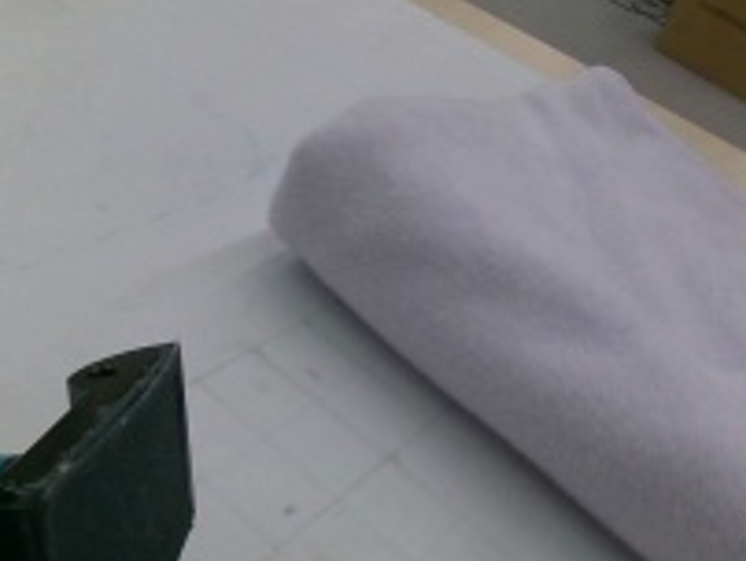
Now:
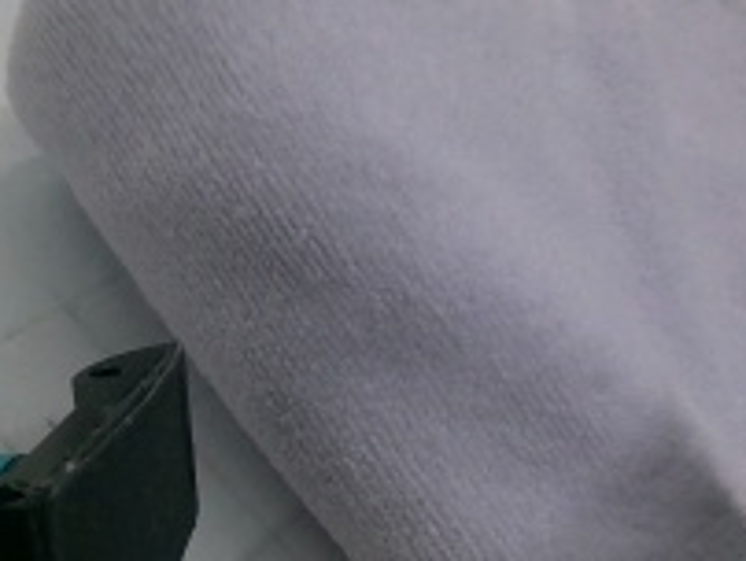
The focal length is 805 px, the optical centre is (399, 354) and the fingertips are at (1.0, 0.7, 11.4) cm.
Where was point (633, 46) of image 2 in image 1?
[594, 160]
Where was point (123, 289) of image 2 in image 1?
[332, 312]
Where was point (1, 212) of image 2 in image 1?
[265, 279]
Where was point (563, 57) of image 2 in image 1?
[553, 168]
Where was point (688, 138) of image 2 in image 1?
[637, 205]
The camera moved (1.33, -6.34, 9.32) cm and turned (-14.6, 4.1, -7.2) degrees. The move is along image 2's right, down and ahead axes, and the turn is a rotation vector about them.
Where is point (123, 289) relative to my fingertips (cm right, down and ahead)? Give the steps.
Match in image 1: (332, 312)
Lens distortion: small
With the camera's turn undone = (332, 312) rotated by (14.6, -4.1, 7.2) degrees = (288, 85)
Shift in y = 85 - 289 = -204 px
Pixels from centre = 85 - 354 = -269 px
Depth = (focal length * move down - pixels from centre * move ahead) / shift = (805 * (-6.34) - (-269) * 9.32) / (-204) = (-5103.7 - (-2507.08)) / (-204) = -2596.62 / (-204) = 12.7 cm
Right of the camera = (x - centre x) * depth / focal length = (123 - 399) * 12.7 / 805 = -4.4 cm
Down from the camera = (y - centre y) * depth / focal length = (289 - 354) * 12.7 / 805 = -1.0 cm
From the fingertips = (right, down, depth) - fingertips = (-4.4, -1.0, 12.7) - (1.0, 0.7, 11.4) = (-5.4, -1.7, 1.3) cm
Between the fingers? no
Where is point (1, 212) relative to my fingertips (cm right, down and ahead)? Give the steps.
Match in image 1: (265, 279)
Lens distortion: small
With the camera's turn undone = (265, 279) rotated by (14.6, -4.1, 7.2) degrees = (219, 38)
Shift in x = 219 - 1 = 218 px
Pixels from centre = 219 - 399 = -180 px
Depth = (focal length * move right - pixels from centre * move ahead) / shift = (805 * 1.33 - (-180) * 9.32) / 218 = (1070.65 - (-1677.6)) / 218 = 2748.25 / 218 = 12.6 cm
Right of the camera = (x - centre x) * depth / focal length = (1 - 399) * 12.6 / 805 = -6.2 cm
Down from the camera = (y - centre y) * depth / focal length = (212 - 354) * 12.6 / 805 = -2.2 cm
From the fingertips = (right, down, depth) - fingertips = (-6.2, -2.2, 12.6) - (1.0, 0.7, 11.4) = (-7.2, -2.9, 1.2) cm
Between the fingers? no
